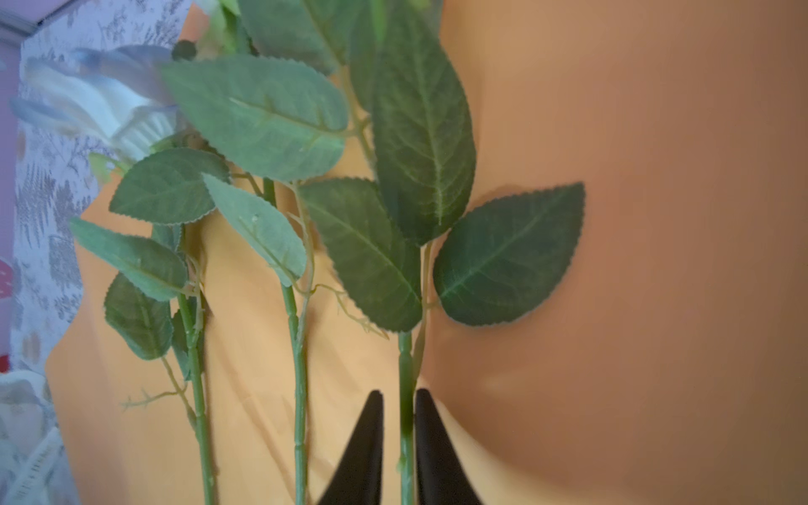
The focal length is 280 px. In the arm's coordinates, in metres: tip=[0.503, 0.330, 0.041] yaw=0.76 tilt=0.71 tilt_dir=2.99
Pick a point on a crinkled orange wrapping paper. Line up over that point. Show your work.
Crinkled orange wrapping paper: at (638, 393)
Going straight down, the gripper lands at: (398, 405)
Gap right in the image ≈ 0.068 m
Gap up in the image ≈ 0.010 m
Image right, in the arm's axes = (cos(yaw), sin(yaw)) = (cos(0.76), sin(0.76)) = (0.725, 0.689)
Image up, in the arm's axes = (-sin(yaw), cos(yaw)) = (-0.689, 0.725)
Move = gap right · image right + gap up · image up = 0.068 · (0.725, 0.689) + 0.010 · (-0.689, 0.725) = (0.042, 0.054) m
New position = tip + move = (0.503, 0.330) + (0.042, 0.054) = (0.545, 0.384) m
Length of the move = √(0.042² + 0.054²) = 0.068 m
Lined up already (within 0.02 m)? 0.068 ≥ 0.02, so no
